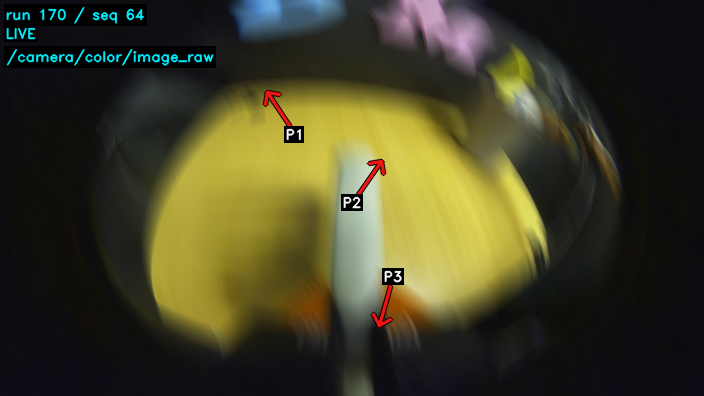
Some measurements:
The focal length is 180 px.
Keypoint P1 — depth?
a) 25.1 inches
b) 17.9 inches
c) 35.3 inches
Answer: b
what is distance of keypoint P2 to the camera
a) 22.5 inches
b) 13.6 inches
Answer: b
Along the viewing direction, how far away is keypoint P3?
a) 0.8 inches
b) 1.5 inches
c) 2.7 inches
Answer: c
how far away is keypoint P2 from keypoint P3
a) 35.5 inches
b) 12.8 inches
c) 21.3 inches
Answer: b
